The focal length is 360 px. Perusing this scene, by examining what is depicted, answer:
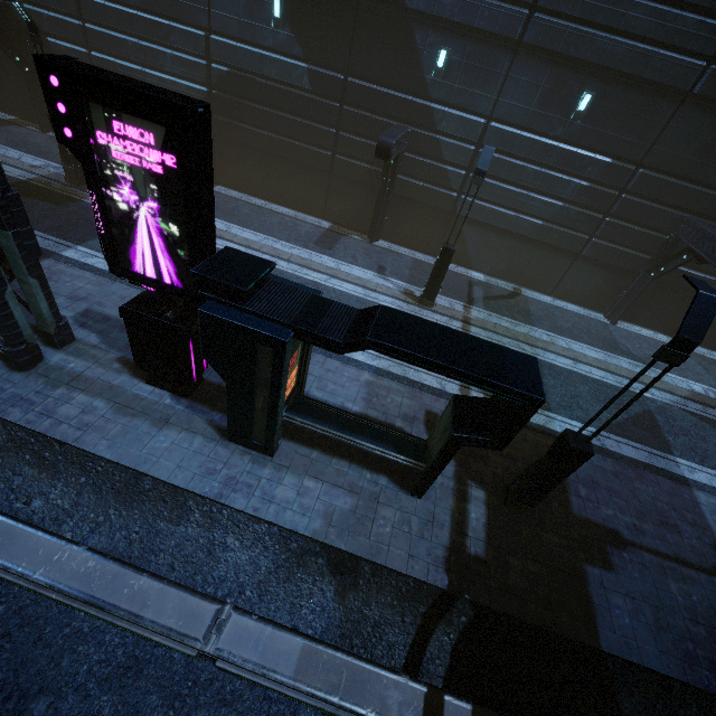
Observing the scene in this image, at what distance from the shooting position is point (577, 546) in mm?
8031

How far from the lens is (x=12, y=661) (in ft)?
18.4

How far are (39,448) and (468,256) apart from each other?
17166 millimetres

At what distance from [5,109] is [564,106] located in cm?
2756

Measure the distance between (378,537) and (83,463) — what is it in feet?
20.2

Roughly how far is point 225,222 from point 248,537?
13369mm

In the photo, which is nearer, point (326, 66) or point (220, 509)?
point (220, 509)

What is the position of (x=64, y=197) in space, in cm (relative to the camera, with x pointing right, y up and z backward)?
(-1163, 636, -1418)

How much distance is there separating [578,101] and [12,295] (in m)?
18.2

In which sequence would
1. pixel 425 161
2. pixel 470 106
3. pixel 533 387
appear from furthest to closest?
pixel 425 161
pixel 470 106
pixel 533 387

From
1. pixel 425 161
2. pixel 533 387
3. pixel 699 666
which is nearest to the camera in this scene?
pixel 533 387

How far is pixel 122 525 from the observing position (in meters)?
7.09

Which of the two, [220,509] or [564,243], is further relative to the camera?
[564,243]

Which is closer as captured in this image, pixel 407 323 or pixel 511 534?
pixel 407 323

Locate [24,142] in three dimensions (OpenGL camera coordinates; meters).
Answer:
(-15.92, 10.26, -17.06)

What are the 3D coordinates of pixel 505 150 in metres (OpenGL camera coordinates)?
(5.94, 8.38, -14.45)

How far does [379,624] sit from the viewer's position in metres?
6.82

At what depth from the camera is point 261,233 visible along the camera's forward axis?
51.5 ft

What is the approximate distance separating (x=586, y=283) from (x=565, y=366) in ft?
20.0

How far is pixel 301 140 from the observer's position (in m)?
16.2

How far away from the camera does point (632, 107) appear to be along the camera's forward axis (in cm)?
1290

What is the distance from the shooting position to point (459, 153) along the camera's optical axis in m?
14.9

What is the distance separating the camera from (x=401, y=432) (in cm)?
823
